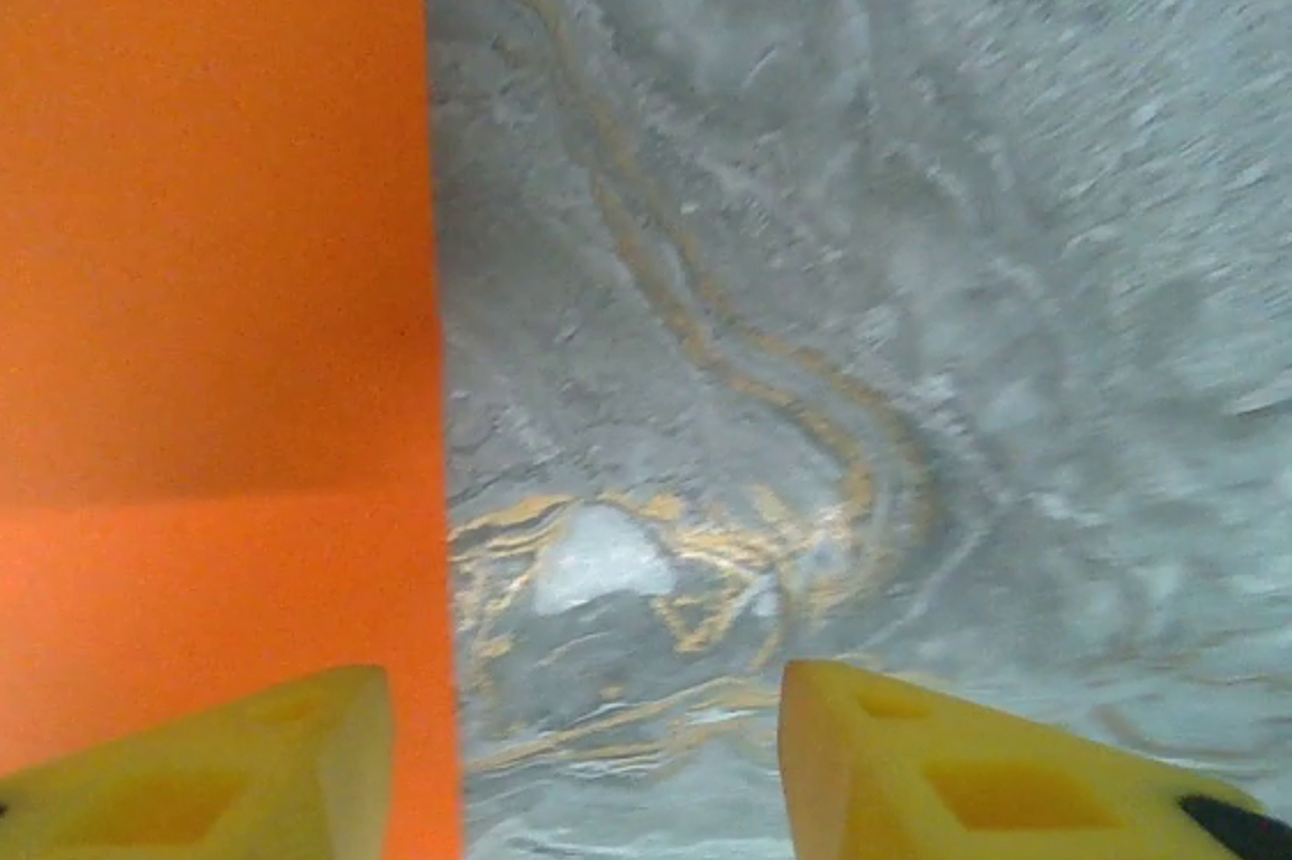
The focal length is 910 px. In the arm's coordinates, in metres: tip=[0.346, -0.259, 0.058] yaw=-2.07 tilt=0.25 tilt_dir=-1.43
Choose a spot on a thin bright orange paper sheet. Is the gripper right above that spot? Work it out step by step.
Thin bright orange paper sheet: at (134, 470)
Where the gripper would land: (523, 535)
Error right in the image ≈ -0.052 m
Error up in the image ≈ 0.015 m
Image right, in the arm's axes = (cos(yaw), sin(yaw)) = (cos(-2.07), sin(-2.07)) = (-0.479, -0.878)
Image up, in the arm's axes = (-sin(yaw), cos(yaw)) = (0.878, -0.479)
Move = error right × image right + error up × image up = -0.052 × (-0.479, -0.878) + 0.015 × (0.878, -0.479) = (0.038, 0.038) m
Target = tip + move = (0.346, -0.259) + (0.038, 0.038) = (0.384, -0.221) m
Distance to move = √(0.038² + 0.038²) = 0.054 m
Lined up (within 0.02 m)? 0.054 ≥ 0.02, so no
